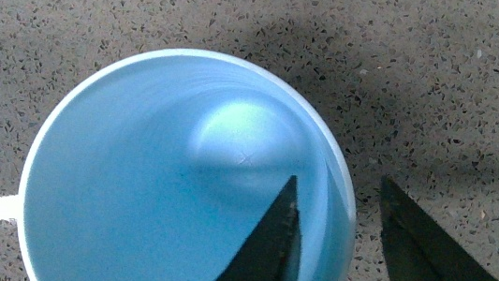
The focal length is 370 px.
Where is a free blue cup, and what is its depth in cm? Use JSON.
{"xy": [151, 165], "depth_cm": 13.2}
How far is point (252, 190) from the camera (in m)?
0.161
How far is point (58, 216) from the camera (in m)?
0.094
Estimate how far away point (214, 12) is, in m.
0.165
